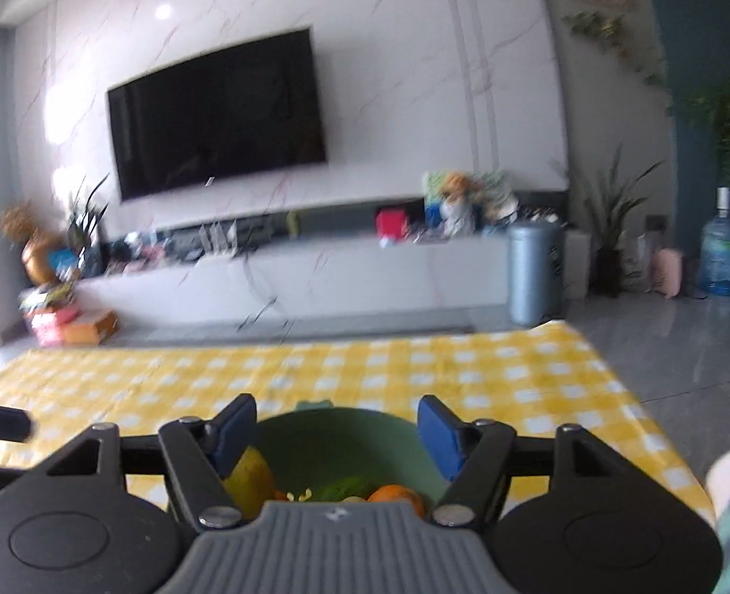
Input: Camera-to-surface at [660, 208] range?
Output: roughly 1.74 metres
Input: what is distance of the bowl @ [345, 429] to the camera
Output: roughly 0.30 metres
Input: The surface at [541, 67]: more than 0.7 metres from the lens or not?
Output: yes
